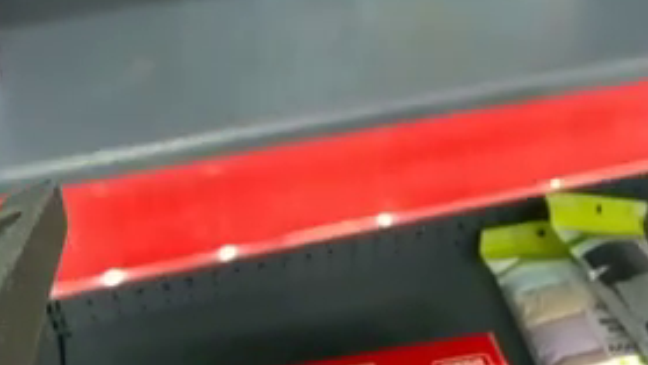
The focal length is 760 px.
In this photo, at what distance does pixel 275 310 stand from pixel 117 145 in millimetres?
516

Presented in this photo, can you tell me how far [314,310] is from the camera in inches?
30.84

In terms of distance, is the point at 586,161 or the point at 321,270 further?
the point at 321,270

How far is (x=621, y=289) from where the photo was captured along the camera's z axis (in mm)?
711

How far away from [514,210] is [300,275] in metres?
0.24

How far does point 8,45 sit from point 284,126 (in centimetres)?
15.0

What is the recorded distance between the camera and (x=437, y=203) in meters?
0.32

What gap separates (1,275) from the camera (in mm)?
102

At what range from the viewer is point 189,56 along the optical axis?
1.131ft

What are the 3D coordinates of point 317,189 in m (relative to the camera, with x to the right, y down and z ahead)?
(-0.004, 0.003, 0.304)

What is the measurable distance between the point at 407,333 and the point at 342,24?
45.4 centimetres

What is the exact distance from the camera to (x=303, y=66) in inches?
13.22

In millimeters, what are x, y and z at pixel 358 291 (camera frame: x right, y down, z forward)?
(35, 116, 800)

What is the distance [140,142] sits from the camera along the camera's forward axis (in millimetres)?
292

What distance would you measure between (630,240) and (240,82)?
21.65 inches

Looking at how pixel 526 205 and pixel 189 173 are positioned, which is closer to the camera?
pixel 189 173

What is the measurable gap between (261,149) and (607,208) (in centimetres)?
59.6

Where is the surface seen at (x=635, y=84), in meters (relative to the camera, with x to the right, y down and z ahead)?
(0.133, -0.041, 0.333)

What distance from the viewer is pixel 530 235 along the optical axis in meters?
0.81

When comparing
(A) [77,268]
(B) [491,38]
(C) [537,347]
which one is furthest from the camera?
(C) [537,347]

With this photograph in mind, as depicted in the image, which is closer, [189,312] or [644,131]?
[644,131]

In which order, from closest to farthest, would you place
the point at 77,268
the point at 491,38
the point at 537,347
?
the point at 77,268
the point at 491,38
the point at 537,347

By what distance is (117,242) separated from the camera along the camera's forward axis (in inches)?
11.28
